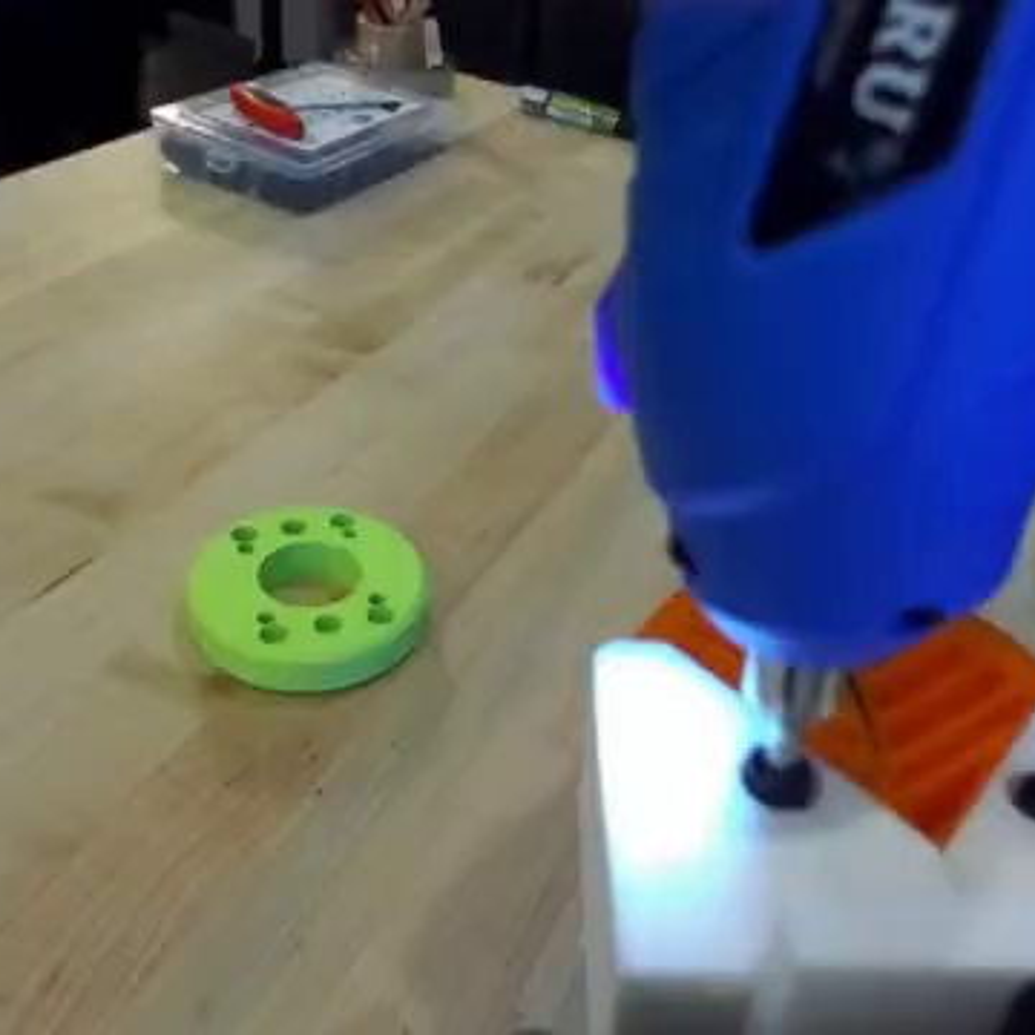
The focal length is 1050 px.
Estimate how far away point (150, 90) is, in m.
2.53
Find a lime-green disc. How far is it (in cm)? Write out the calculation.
Position in the image: (306, 579)
Edges: (188, 599), (426, 599)
Apparent size = 426 - 188 = 238 px
Actual size ~ 8.5 cm
Distance = focal length * actual size / apparent size = 1050 * 8.5 / 238 = 37.5 cm
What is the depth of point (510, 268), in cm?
67.8
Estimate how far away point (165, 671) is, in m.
0.37
